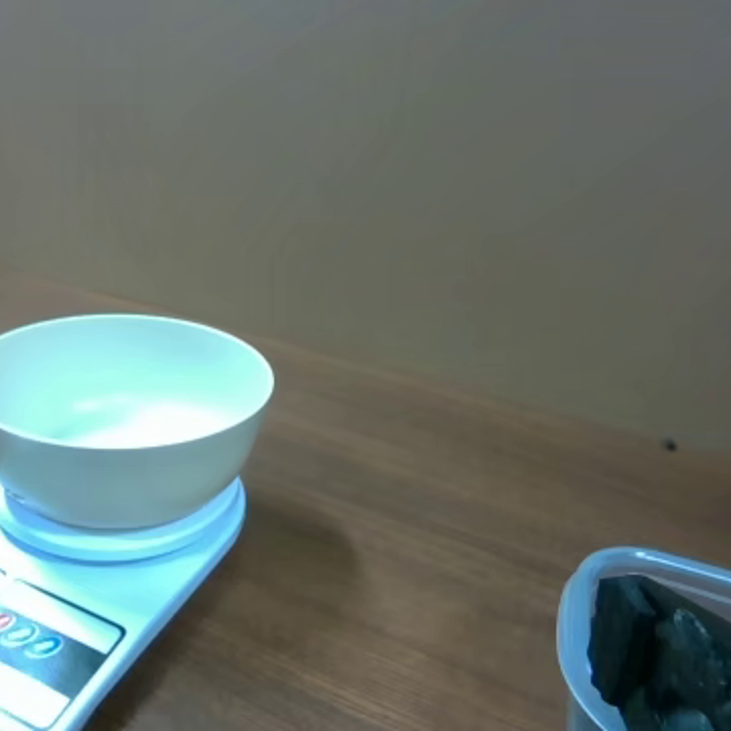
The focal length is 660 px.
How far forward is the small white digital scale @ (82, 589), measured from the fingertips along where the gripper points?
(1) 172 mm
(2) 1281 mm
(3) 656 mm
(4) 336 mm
1
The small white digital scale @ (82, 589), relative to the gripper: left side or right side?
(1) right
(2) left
2
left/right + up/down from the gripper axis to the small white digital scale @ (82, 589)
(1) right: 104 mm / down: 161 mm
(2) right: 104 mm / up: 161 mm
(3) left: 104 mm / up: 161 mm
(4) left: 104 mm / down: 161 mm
4
